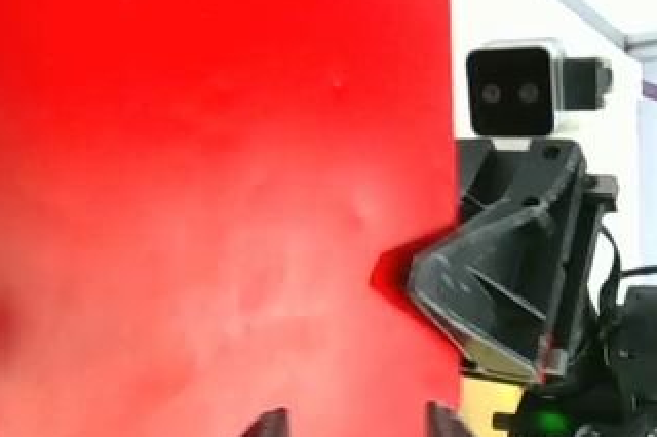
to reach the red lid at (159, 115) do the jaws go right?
Nope.

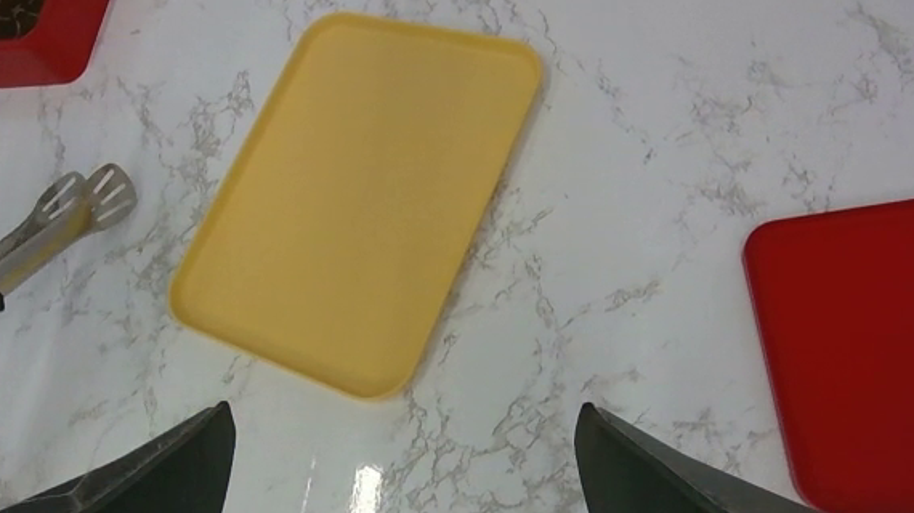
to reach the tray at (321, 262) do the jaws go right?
Nope.

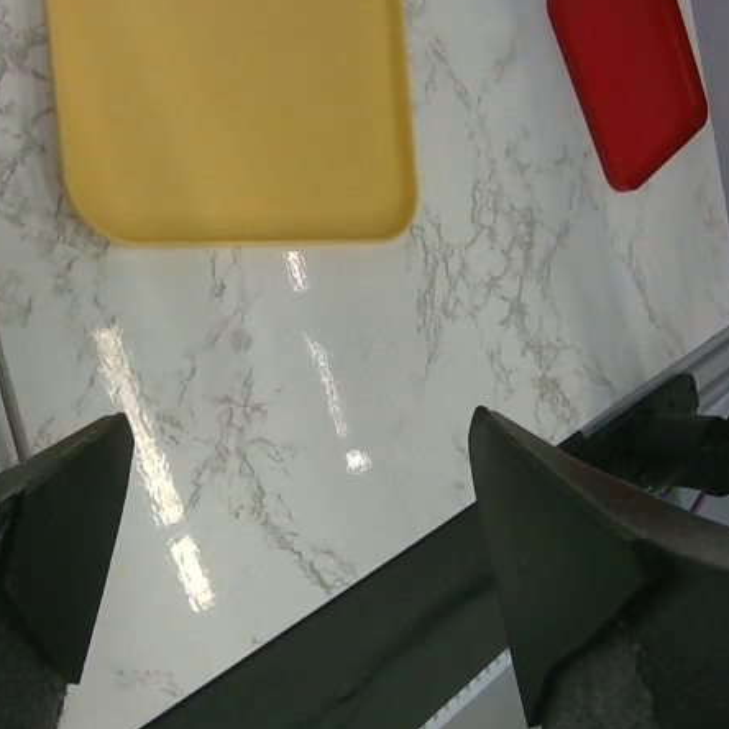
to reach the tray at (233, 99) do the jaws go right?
Nope.

